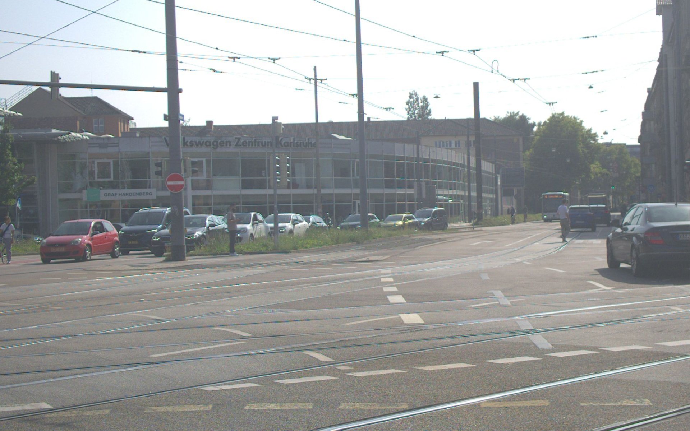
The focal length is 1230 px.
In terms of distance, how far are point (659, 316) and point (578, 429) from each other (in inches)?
328

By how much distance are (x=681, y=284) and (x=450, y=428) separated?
49.3 ft

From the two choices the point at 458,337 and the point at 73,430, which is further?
the point at 458,337

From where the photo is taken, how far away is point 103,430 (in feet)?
27.6

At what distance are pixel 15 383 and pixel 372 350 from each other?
3.79 meters

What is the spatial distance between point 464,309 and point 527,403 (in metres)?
8.87

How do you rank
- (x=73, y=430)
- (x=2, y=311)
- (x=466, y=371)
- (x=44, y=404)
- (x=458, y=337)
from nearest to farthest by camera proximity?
(x=73, y=430) → (x=44, y=404) → (x=466, y=371) → (x=458, y=337) → (x=2, y=311)

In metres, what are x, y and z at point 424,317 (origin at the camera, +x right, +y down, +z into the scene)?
(1.10, 1.42, 16.52)

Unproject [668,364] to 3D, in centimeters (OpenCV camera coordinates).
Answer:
(303, 141, 1143)

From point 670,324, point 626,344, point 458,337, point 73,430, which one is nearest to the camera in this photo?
point 73,430

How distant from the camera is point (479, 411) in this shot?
893 cm

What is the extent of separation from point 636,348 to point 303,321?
17.8ft

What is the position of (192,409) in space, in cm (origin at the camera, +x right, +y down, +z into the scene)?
(-113, 148, 923)

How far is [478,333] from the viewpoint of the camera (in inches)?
561

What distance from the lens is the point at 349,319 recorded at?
16.6m

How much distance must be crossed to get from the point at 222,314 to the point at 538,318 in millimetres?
4734

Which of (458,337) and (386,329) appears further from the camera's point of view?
(386,329)

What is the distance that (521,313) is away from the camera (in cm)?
1664

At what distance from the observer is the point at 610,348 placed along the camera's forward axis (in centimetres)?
1252

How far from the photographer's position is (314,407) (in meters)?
9.11

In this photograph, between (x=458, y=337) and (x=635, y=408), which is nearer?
(x=635, y=408)

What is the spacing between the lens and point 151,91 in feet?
126

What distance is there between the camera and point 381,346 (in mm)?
13298
